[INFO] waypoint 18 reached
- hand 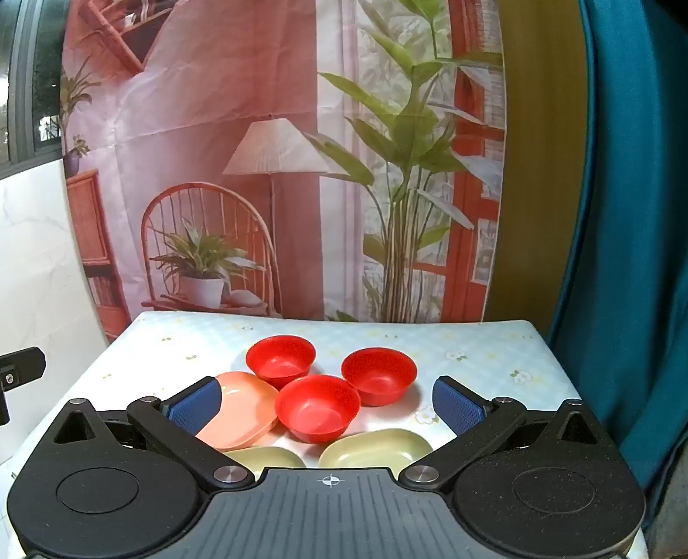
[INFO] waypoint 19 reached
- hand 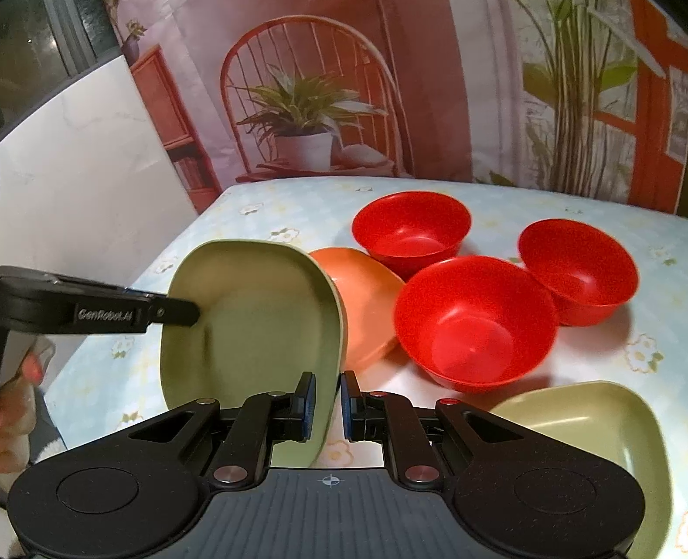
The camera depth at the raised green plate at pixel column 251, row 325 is twenty centimetres.
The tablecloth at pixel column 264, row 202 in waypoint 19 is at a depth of fifty-four centimetres.
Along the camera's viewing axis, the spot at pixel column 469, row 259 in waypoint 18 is seventy centimetres out.
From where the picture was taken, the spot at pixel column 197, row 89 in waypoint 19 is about sixty-three centimetres away.
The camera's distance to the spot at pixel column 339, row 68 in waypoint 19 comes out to forty-nine centimetres.
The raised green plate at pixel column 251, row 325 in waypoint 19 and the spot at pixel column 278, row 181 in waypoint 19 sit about forty-seven centimetres from each other.
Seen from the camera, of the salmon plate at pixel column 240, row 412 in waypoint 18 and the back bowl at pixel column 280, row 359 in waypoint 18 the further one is the back bowl.
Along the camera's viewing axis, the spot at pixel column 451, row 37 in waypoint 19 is thirty-seven centimetres out.
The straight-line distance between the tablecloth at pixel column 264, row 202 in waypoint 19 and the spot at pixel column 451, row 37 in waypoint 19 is forty-one centimetres.
